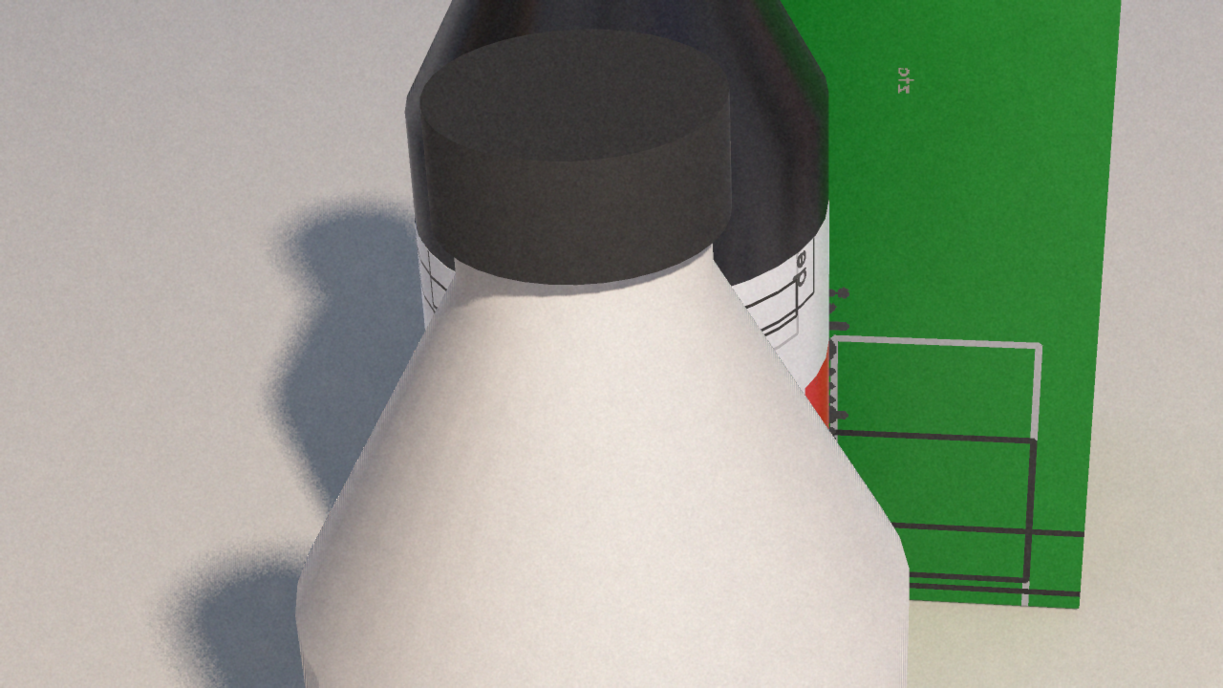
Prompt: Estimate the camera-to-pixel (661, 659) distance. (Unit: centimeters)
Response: 23.5

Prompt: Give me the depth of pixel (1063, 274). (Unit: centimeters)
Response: 43.3

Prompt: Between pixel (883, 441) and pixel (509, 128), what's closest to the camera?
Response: pixel (509, 128)

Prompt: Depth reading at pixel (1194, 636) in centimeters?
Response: 46.2

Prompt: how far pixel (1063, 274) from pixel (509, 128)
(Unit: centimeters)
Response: 22.5

